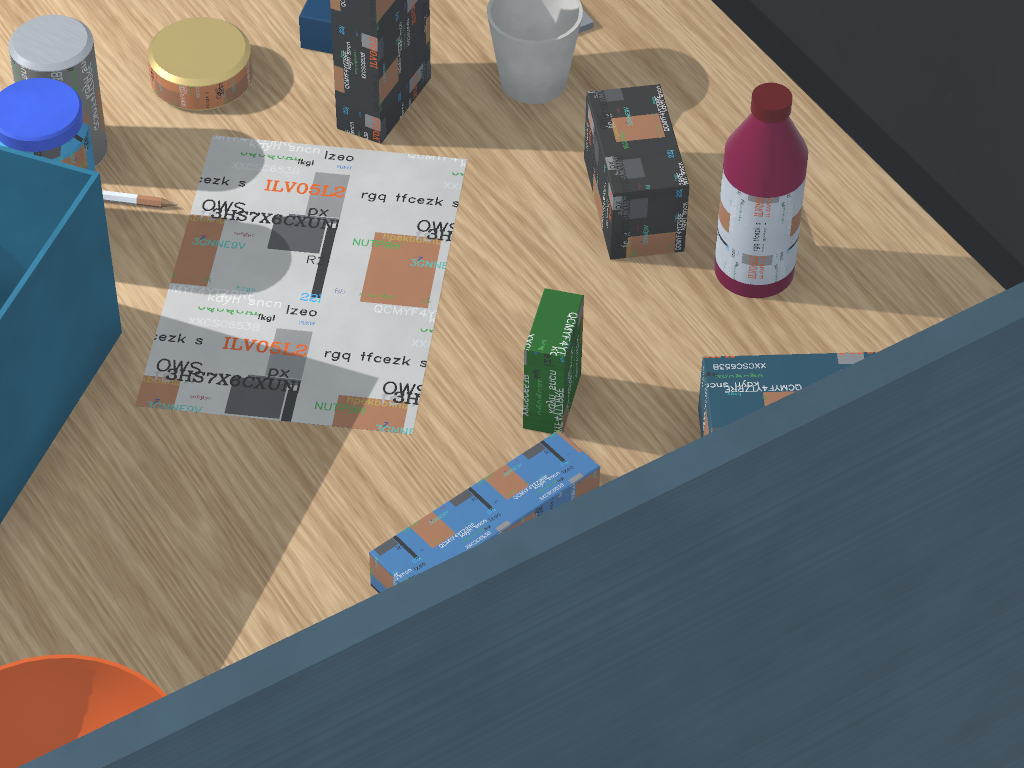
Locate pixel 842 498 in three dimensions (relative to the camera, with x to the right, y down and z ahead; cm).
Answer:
(17.3, 6.0, 147.8)

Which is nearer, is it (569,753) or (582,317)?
(569,753)

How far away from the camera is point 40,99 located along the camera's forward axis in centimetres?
213.5

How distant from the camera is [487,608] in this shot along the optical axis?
53.48 inches

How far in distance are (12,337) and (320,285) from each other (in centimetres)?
30.8

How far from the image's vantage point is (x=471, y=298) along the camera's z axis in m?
2.19

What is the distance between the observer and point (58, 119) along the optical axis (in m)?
2.12

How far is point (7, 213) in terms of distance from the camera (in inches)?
82.89

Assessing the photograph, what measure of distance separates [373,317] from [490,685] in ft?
2.63

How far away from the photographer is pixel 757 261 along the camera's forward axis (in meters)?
2.17

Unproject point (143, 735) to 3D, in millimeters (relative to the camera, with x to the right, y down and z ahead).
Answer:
(-167, 159, 1281)

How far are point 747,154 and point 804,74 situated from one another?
40.7 centimetres

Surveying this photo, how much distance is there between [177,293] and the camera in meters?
2.19

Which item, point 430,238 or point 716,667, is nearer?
point 716,667

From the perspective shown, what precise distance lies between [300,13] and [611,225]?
356 millimetres

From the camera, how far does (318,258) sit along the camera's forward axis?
222.1 cm
